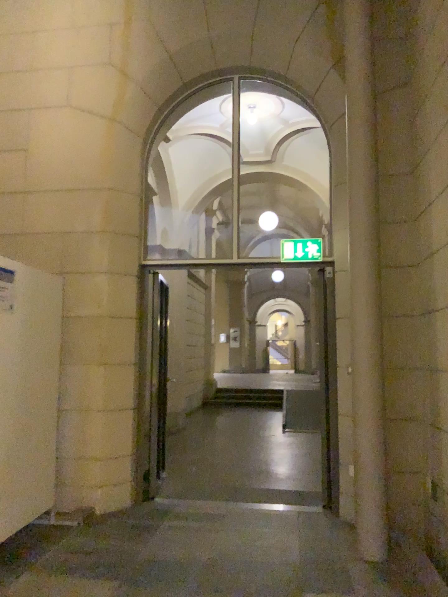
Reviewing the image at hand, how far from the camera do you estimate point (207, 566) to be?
3109 mm

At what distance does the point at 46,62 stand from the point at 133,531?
417cm

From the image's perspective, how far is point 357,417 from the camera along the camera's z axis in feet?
11.1

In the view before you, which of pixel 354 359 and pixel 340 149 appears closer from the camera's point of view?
pixel 354 359

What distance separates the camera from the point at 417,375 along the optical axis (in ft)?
12.6

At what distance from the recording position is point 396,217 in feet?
13.3

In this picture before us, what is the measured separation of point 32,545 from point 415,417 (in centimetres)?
290

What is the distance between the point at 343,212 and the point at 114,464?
2.86 meters

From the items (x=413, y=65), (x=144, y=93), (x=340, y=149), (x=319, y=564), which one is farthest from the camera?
(x=144, y=93)

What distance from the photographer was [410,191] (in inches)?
157

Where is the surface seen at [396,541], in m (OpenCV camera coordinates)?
(1.23, 1.77, 3.54)

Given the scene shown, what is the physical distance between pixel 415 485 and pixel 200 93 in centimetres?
387

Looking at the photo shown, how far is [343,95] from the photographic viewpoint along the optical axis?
3770 mm

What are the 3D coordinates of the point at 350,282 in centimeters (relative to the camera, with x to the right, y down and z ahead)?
(90, -7, 353)

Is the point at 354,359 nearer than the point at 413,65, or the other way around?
the point at 354,359

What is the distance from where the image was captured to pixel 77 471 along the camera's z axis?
4.14 meters

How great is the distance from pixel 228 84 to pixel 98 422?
10.8 feet

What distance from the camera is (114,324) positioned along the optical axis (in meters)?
4.39

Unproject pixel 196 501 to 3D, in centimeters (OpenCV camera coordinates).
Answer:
(-24, 184, 439)

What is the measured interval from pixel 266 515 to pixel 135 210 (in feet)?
9.35

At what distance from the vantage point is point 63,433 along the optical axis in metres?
4.13

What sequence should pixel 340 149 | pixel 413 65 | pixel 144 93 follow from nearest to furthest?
1. pixel 413 65
2. pixel 340 149
3. pixel 144 93

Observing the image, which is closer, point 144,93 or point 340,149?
point 340,149
